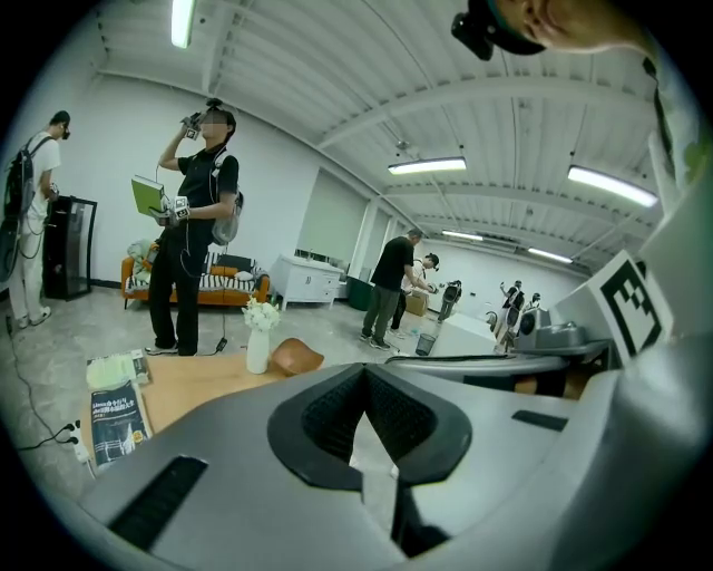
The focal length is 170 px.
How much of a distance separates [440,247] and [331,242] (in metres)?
3.754

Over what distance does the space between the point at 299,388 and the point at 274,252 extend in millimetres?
2821

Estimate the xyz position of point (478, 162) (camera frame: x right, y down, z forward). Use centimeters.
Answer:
(165.1, -169.2, 174.1)

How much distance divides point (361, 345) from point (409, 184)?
3156 millimetres

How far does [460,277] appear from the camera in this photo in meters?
4.831

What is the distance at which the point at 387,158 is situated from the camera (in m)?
2.434

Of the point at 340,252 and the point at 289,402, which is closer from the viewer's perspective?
the point at 289,402

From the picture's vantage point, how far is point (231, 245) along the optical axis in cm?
199.7

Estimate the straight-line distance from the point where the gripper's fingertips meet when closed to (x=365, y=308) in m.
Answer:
3.371

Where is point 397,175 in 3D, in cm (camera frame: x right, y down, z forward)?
(72.4, -209.5, 288.8)

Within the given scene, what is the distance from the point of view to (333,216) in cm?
321.6

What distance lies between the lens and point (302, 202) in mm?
2585

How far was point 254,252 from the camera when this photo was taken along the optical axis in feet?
7.442

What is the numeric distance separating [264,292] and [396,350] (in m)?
1.827

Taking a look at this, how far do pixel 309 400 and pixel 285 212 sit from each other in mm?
2902

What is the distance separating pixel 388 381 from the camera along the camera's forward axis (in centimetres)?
8.8

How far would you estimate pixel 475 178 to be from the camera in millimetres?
2125

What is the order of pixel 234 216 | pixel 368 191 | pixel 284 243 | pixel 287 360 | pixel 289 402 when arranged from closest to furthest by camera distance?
pixel 289 402 < pixel 287 360 < pixel 234 216 < pixel 284 243 < pixel 368 191

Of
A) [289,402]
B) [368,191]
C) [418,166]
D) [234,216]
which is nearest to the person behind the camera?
[289,402]

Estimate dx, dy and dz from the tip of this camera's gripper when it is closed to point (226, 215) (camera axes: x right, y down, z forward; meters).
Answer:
(-0.766, -0.441, 0.663)

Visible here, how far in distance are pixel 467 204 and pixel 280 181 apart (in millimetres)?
3585

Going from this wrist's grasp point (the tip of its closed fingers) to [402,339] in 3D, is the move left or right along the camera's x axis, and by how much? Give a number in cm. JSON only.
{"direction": "right", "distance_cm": 66.6}

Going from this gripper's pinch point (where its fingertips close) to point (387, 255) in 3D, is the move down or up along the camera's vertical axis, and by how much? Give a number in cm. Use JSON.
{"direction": "up", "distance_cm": 36.6}

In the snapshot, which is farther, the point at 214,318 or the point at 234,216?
the point at 214,318

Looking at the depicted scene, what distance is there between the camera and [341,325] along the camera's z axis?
2.503 m

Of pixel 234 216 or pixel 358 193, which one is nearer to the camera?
pixel 234 216

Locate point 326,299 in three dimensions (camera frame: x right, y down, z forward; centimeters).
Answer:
(-56.8, 27.3, 287.3)
